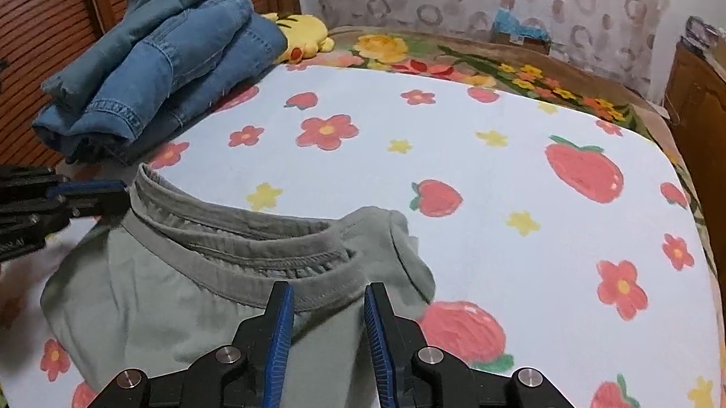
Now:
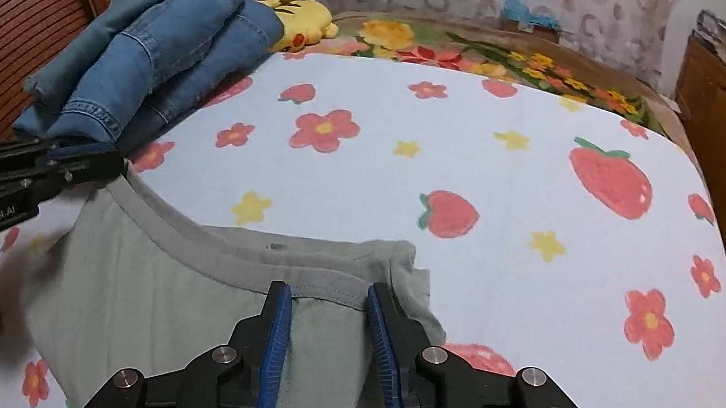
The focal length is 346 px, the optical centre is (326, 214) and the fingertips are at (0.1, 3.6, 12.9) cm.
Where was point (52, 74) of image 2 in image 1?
[77, 74]
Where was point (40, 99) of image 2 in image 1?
[62, 99]
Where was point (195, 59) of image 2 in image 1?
[208, 67]
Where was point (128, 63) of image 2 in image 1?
[151, 68]
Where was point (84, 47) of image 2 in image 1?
[107, 52]
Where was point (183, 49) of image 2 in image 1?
[199, 58]
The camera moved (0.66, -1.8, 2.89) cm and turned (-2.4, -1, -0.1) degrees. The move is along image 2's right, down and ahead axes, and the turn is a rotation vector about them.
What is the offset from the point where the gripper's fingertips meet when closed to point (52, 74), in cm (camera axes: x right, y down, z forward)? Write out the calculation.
Same point in image 1: (77, 74)
Lens distortion: too large to triangulate
Estimated depth ≈ 18.9 cm
Right of the camera ≈ -21.6 cm
Down from the camera ≈ -11.0 cm
From the fingertips = (right, down, depth) - fingertips = (-21.6, -11.0, 18.9) - (0.1, 3.6, 12.9) = (-21.7, -14.6, 6.0) cm
Between the fingers? no
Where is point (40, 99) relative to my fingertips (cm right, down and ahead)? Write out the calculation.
Same point in image 1: (62, 99)
Lens distortion: too large to triangulate
Estimated depth ≈ 19.1 cm
Right of the camera ≈ -22.7 cm
Down from the camera ≈ -9.1 cm
From the fingertips = (right, down, depth) - fingertips = (-22.7, -9.1, 19.1) - (0.1, 3.6, 12.9) = (-22.8, -12.7, 6.2) cm
Between the fingers? no
